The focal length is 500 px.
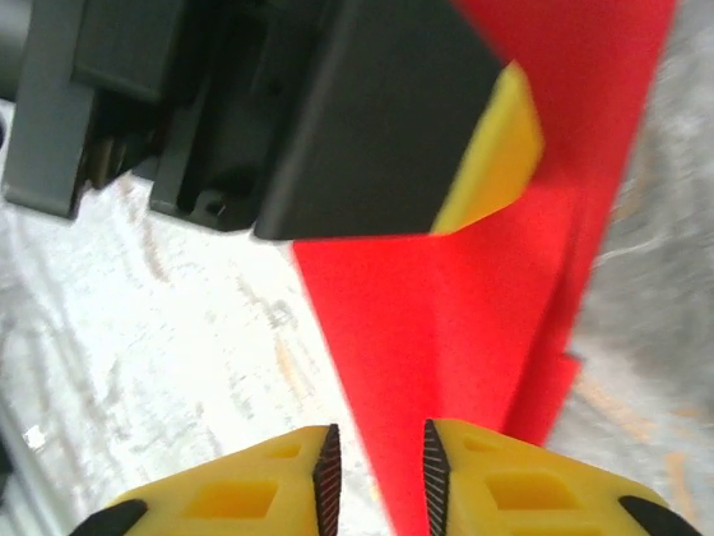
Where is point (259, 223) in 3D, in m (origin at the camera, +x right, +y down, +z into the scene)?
(-0.019, -0.009, 0.099)

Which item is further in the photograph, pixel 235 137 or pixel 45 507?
pixel 45 507

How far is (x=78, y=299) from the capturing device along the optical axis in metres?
0.289

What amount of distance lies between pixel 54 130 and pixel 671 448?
144 mm

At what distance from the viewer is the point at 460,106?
9.3cm

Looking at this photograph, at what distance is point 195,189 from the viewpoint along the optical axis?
0.328 ft

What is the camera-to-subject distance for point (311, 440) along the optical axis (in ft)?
0.270

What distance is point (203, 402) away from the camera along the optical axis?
22.4 centimetres

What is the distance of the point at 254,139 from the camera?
0.100 metres

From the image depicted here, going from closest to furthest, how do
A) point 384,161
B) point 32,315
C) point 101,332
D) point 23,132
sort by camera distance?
point 23,132
point 384,161
point 101,332
point 32,315

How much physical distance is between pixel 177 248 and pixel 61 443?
0.527 feet

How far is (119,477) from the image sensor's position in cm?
26.5

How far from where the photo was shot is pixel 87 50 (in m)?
0.068

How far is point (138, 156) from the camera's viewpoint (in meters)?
0.095

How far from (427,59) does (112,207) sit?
0.229m

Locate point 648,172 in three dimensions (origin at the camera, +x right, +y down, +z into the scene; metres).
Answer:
(0.073, -0.024, 0.121)

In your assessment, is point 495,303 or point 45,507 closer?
point 495,303

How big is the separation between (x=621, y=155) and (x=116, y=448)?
27.0 centimetres

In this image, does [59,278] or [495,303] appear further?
[59,278]

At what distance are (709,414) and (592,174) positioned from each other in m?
0.065

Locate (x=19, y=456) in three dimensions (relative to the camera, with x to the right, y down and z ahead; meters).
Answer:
(-0.222, 0.124, 0.336)

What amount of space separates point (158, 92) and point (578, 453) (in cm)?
13.0

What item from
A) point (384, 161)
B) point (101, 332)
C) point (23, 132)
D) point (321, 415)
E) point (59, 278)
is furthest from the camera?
point (59, 278)
